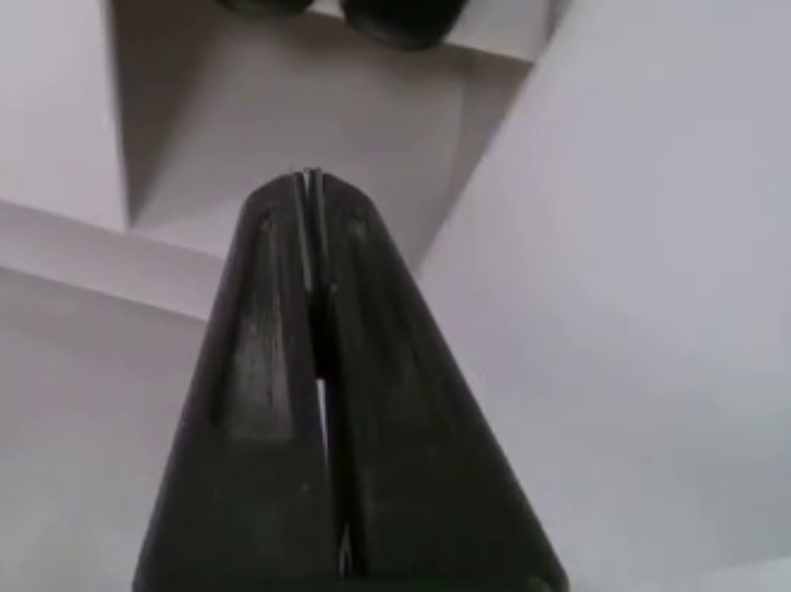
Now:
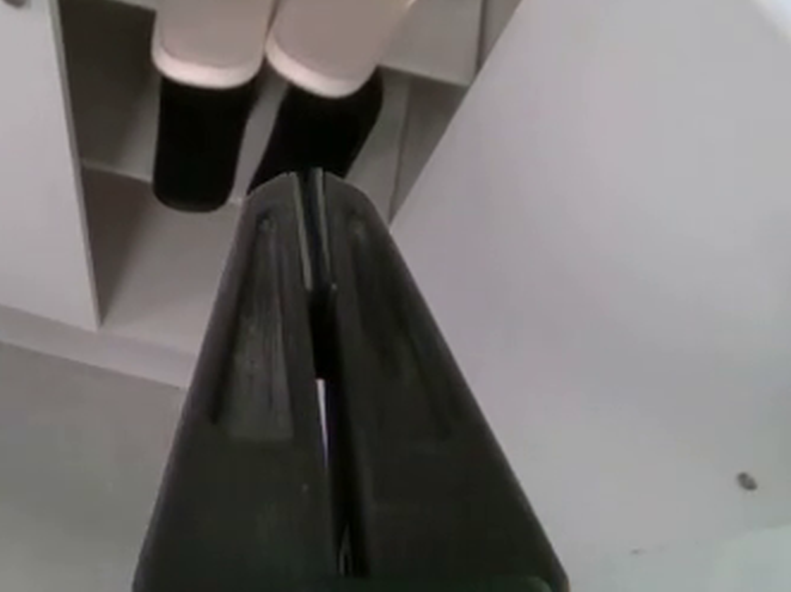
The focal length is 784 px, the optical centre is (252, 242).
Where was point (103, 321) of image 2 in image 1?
[134, 222]
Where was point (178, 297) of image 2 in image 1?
[219, 202]
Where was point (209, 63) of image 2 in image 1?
out of view
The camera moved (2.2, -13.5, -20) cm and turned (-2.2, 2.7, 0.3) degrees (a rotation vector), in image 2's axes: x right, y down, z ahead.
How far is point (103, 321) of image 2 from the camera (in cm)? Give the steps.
Match in image 1: (134, 222)
Lens distortion: small
Corrected for the turn = (134, 222) rotated by (2.2, -2.7, -0.3) degrees = (95, 192)
Parallax in y = 192 − 321 = -129 px
Pixels from centre = 192 − 242 = -50 px
Depth = (focal length × move down − pixels from centre × move ahead) ÷ parallax = (784 × (-13.5) − (-50) × (-20)) ÷ (-129) = (-10584 − 1000) ÷ (-129) = -11584 ÷ (-129) = 89.8 cm
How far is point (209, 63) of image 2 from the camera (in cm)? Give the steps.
Match in image 1: out of view, so can't triangulate
Depth ≈ 52.4 cm
